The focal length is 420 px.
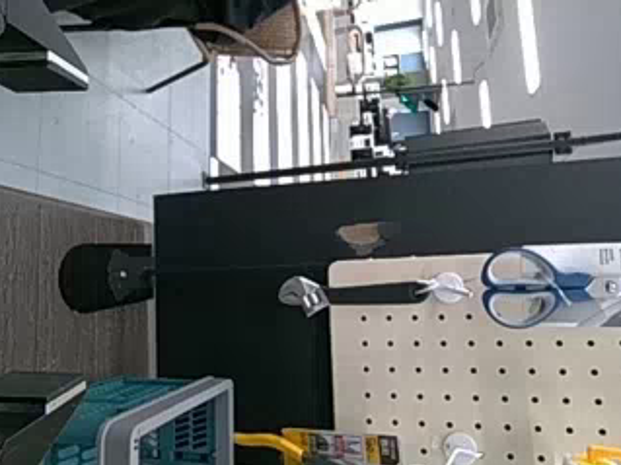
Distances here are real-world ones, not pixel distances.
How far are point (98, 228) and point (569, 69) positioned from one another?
3.894 meters

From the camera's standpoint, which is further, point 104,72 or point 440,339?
point 104,72

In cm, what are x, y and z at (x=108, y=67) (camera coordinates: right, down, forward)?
(-72.3, -59.1, 145.1)

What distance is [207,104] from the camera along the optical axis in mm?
2219

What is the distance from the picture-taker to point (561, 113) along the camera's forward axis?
3.390 meters

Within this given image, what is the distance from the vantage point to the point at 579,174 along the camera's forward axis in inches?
18.68

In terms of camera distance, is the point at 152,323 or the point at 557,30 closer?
the point at 152,323

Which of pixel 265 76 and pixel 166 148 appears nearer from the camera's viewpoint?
pixel 166 148

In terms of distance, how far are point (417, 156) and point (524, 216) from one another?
184.9 centimetres

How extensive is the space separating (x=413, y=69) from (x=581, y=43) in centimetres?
176.2

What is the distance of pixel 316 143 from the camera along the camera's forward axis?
4259 mm

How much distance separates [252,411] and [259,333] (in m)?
0.095

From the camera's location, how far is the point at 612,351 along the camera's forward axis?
42.8 centimetres

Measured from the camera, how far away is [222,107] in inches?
89.96

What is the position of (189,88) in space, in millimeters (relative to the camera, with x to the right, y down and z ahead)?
(-595, -709, 2030)

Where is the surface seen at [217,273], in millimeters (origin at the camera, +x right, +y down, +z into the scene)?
(-122, 53, 541)

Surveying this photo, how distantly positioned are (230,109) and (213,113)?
159 millimetres

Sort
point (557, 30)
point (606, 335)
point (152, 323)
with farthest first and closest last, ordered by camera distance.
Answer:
point (557, 30), point (152, 323), point (606, 335)

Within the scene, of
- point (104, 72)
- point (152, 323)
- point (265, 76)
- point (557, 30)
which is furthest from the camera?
point (557, 30)

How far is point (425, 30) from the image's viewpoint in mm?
4707

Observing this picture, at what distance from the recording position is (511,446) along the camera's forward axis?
1.438 ft

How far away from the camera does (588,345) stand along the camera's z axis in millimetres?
433

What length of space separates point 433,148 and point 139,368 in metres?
2.033
